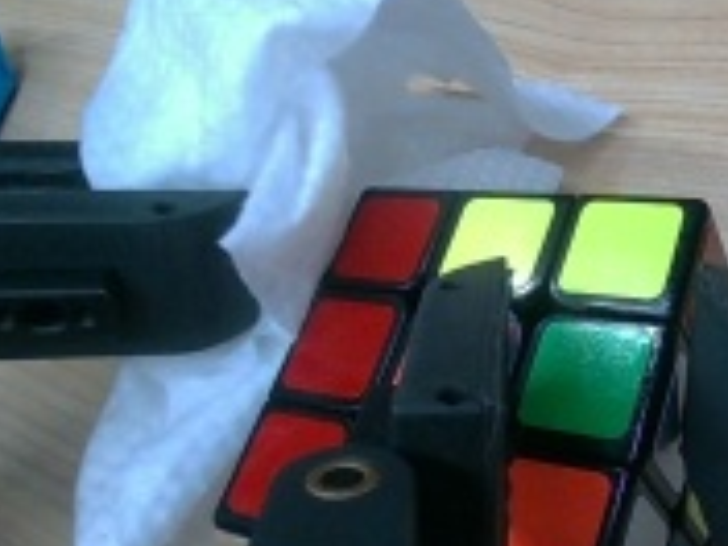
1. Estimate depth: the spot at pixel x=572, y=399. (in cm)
8.9 centimeters.
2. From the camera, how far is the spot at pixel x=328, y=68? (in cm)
13.4 centimeters.
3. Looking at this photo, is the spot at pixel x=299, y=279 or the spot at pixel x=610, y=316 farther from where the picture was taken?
The spot at pixel x=299, y=279.
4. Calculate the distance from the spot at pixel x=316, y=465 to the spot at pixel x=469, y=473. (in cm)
1.2 centimeters.
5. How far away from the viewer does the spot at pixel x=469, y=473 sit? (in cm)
7.1 centimeters.
